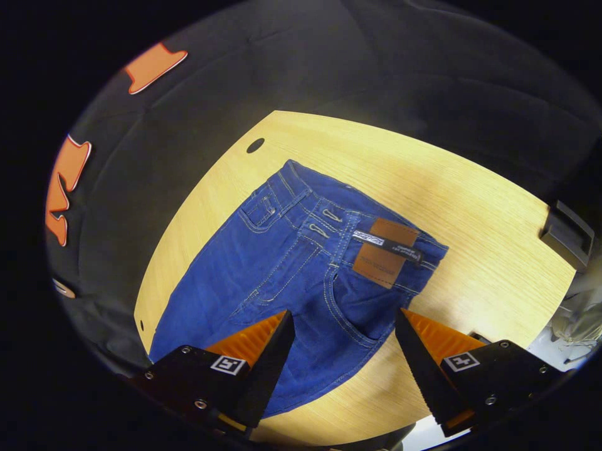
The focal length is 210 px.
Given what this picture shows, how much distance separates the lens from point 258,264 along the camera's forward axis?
25.6 centimetres

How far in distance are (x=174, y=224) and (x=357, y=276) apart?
0.570 m

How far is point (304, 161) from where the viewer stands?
1.077 ft

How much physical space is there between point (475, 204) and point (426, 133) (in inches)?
24.52

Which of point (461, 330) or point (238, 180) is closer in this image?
point (461, 330)

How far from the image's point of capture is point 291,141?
386 mm

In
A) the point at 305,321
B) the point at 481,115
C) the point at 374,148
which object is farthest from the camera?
the point at 481,115

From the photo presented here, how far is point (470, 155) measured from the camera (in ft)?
1.668

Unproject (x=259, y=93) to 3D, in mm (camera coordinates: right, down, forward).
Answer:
(-150, -444, 467)

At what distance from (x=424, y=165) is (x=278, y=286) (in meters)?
0.252

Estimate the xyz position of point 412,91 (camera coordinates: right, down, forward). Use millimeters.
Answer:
(327, -505, 431)

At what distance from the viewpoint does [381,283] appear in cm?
14.2

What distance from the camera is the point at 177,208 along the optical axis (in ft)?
1.792

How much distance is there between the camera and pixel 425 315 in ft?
0.468

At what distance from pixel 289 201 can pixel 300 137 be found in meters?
0.193

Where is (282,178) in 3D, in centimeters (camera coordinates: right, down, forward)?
(-3.2, -8.7, 31.8)

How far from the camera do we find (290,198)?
0.941 ft

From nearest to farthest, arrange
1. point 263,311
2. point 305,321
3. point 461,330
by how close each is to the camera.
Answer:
point 461,330, point 305,321, point 263,311

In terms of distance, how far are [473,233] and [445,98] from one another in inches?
23.08

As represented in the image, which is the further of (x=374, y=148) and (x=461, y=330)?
(x=374, y=148)

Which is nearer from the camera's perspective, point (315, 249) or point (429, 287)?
point (429, 287)

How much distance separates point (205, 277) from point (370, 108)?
0.711 meters

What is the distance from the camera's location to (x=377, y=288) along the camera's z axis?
0.145 metres
